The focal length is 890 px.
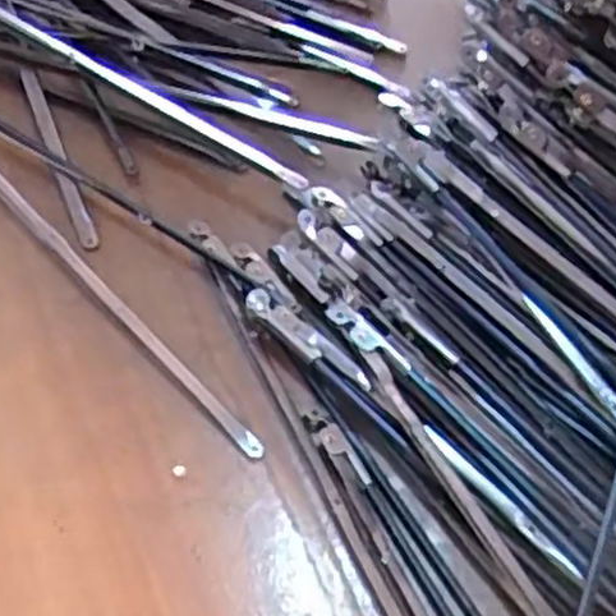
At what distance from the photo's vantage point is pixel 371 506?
231 mm

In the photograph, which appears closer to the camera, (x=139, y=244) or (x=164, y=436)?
(x=164, y=436)

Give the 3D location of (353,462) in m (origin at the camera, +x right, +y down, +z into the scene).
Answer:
(0.012, 0.041, 0.237)

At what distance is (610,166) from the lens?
9.35 inches

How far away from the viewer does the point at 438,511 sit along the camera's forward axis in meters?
0.231

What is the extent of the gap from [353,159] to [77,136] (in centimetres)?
9.4

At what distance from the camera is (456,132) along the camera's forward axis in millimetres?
279

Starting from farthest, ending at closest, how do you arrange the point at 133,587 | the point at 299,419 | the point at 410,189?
the point at 410,189 → the point at 299,419 → the point at 133,587

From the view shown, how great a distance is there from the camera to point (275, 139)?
0.961ft

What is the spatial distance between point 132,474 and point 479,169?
0.434 ft

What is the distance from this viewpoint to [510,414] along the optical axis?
0.779 feet

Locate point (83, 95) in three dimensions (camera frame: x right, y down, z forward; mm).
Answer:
(-75, -71, 307)

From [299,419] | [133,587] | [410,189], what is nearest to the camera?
[133,587]

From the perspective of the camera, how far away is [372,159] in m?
0.289

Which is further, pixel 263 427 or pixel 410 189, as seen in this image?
pixel 410 189

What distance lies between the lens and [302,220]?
0.273 metres

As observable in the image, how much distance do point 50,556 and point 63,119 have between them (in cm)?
15.3

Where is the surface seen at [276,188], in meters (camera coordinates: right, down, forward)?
(-0.010, -0.038, 0.290)

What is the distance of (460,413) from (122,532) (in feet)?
0.304

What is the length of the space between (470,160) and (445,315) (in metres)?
0.050

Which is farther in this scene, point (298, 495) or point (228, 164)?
point (228, 164)

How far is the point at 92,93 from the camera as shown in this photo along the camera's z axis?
0.304m
